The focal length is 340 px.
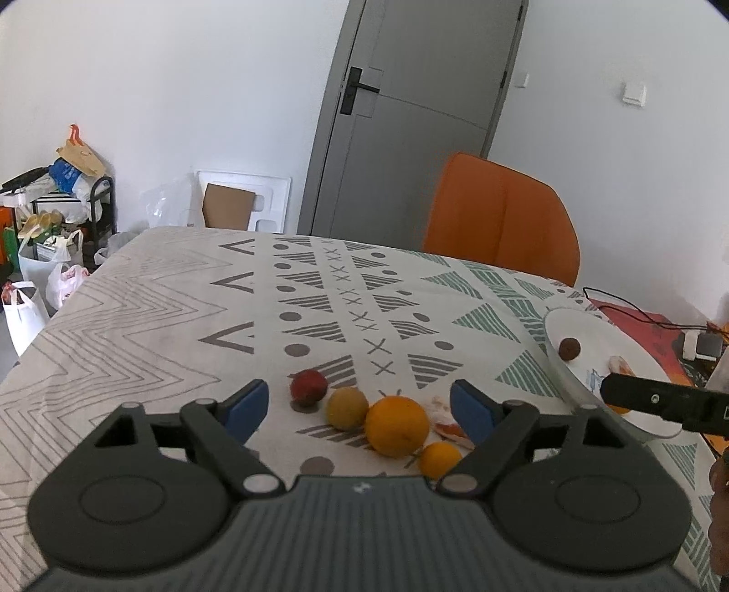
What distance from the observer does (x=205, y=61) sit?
3.634 feet

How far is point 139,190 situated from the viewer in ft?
4.43

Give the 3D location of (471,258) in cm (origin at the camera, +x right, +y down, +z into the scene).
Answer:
(24.9, -10.3, 73.7)

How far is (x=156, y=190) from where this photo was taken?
125.2cm

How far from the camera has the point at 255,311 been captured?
0.28 m

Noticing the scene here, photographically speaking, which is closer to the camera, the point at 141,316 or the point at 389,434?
the point at 389,434

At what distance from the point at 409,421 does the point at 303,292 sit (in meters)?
0.18

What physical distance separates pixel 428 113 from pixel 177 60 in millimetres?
1225

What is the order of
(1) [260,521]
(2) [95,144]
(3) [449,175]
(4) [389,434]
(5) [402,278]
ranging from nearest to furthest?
1. (1) [260,521]
2. (4) [389,434]
3. (5) [402,278]
4. (3) [449,175]
5. (2) [95,144]

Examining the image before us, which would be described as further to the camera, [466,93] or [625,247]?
[466,93]

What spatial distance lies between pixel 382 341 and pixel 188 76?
1582 mm

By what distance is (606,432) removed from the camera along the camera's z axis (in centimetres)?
7.3

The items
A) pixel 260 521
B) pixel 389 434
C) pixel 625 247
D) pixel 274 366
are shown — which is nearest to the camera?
pixel 260 521

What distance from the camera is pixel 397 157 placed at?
1.53 m

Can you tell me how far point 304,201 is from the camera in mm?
1573

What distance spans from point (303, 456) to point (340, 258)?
10.67 inches

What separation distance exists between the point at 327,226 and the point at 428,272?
1.30m

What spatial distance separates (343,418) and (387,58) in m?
1.60

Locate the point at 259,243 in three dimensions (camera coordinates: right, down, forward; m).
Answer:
(-0.123, -0.073, 0.392)

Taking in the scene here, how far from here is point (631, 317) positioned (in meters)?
0.55

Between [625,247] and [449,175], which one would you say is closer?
[449,175]

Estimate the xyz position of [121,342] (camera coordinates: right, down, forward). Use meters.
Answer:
(-0.178, 0.028, 0.205)

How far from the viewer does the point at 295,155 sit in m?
1.45
